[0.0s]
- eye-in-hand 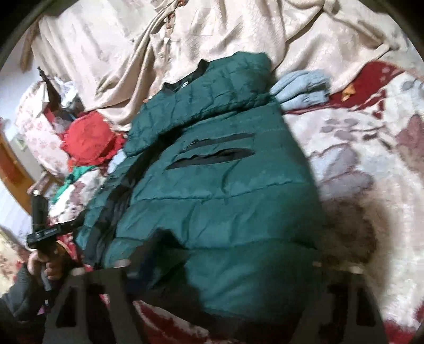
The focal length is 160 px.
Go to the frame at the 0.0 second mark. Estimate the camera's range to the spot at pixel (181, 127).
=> approximately 32.9 centimetres
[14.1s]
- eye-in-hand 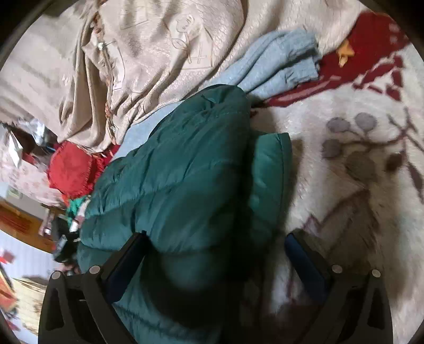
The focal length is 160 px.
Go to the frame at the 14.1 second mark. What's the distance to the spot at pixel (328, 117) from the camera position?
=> approximately 12.4 centimetres
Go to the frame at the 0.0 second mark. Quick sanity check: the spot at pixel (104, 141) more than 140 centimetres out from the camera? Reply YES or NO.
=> NO
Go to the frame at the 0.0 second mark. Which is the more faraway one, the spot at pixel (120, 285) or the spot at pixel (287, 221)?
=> the spot at pixel (287, 221)
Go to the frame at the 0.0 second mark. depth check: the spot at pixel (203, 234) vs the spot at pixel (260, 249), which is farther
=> the spot at pixel (203, 234)
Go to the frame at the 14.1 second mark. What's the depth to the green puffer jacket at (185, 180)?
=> approximately 10.2 centimetres
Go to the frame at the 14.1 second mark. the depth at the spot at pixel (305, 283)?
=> approximately 7.0 centimetres
